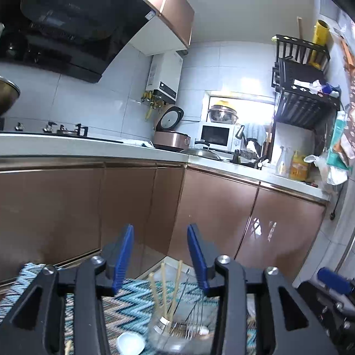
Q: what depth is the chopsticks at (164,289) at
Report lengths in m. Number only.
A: 0.210
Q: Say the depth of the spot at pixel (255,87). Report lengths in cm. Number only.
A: 130.1
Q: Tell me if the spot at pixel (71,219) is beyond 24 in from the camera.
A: no
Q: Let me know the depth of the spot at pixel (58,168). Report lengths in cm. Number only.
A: 34.4
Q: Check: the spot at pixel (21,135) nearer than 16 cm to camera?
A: no
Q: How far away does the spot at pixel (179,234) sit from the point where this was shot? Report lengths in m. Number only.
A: 1.060
